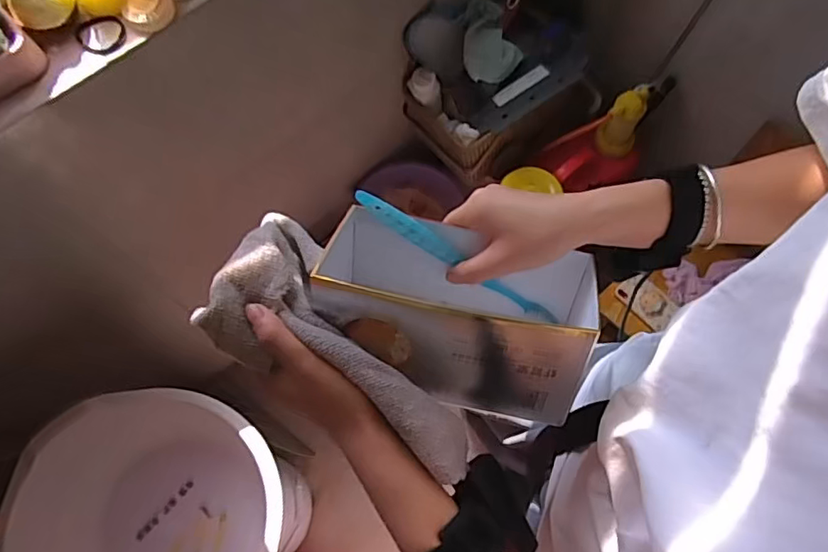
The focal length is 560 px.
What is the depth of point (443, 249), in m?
0.416
